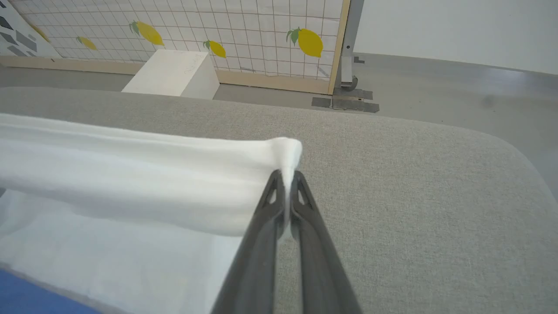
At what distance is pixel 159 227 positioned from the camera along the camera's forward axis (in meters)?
0.219

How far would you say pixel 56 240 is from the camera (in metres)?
0.219

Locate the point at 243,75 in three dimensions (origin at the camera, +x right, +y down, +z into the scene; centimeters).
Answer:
(-14.1, -32.5, 86.3)

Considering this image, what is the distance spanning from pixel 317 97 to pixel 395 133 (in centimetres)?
58.8

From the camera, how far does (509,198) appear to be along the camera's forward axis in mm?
242

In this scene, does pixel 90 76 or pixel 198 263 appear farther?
pixel 90 76

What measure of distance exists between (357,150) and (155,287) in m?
0.264

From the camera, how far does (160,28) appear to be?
75.5 cm

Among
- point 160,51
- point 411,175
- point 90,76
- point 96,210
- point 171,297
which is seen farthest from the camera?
point 90,76

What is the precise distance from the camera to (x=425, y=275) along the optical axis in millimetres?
195

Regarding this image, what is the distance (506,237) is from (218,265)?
0.979 feet

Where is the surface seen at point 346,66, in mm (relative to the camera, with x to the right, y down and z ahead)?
(253, -340, 807)

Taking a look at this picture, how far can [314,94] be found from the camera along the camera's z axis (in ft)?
2.831

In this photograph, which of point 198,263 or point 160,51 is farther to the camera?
point 160,51

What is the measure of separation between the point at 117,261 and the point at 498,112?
1169 millimetres

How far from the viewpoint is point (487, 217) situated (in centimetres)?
22.8

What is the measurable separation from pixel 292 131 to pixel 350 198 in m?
0.117

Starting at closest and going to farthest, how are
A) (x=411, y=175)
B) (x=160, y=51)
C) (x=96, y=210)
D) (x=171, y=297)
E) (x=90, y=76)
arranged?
(x=171, y=297), (x=96, y=210), (x=411, y=175), (x=160, y=51), (x=90, y=76)

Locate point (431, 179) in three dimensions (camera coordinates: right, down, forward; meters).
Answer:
(0.181, 0.027, 0.253)

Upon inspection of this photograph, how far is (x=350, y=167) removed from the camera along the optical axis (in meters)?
0.262

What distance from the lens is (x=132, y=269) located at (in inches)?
7.99

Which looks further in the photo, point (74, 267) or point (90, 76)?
point (90, 76)

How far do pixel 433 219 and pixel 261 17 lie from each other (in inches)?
27.19
